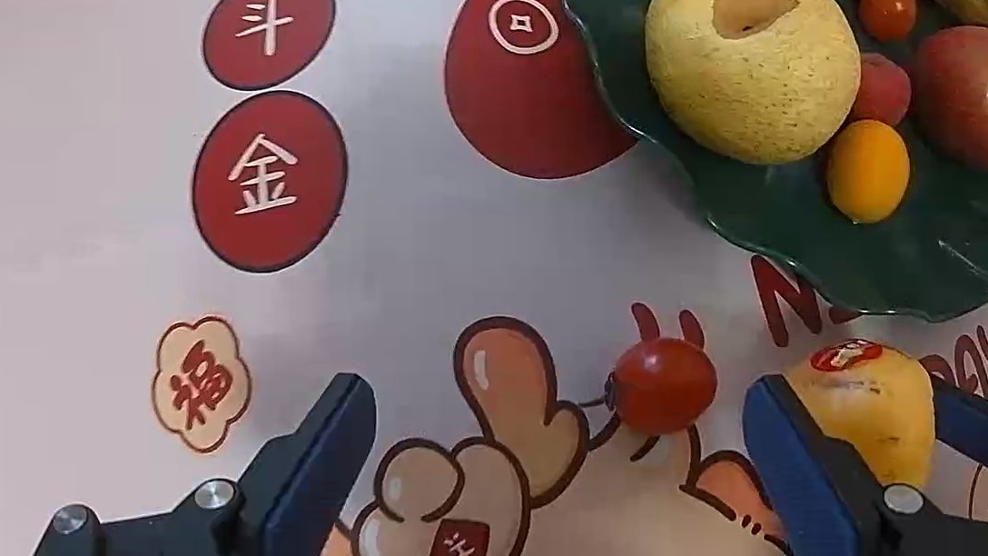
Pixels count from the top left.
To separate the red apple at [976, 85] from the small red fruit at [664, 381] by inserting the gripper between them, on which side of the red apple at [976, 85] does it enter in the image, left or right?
left
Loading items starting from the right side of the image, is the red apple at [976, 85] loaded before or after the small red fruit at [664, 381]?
before
